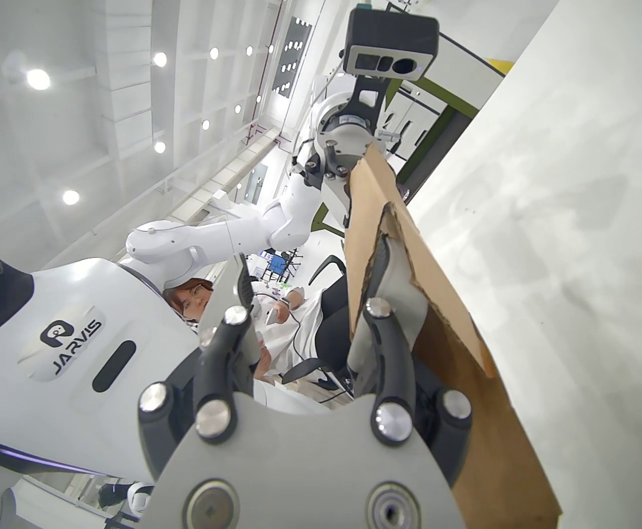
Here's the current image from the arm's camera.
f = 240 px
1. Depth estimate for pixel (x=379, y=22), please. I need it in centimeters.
15.9 cm
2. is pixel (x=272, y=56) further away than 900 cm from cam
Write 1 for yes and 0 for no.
0
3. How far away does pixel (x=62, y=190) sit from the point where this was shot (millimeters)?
3356 mm
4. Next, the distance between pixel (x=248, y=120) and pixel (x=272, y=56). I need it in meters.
1.629 m
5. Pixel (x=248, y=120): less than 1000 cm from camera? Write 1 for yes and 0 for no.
1
